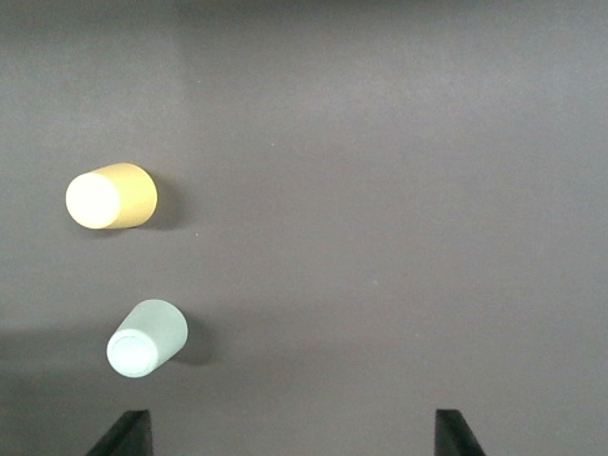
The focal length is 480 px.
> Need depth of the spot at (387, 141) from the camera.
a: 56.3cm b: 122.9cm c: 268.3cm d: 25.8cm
a: 56.3cm
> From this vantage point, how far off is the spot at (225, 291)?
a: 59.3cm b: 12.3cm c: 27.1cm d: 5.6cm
a: 59.3cm
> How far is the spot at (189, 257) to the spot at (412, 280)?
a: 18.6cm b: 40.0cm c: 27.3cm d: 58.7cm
c: 27.3cm
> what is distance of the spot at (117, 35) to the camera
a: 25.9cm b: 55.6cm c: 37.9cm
b: 55.6cm
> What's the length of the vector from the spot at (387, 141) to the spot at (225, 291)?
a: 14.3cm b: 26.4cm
b: 26.4cm
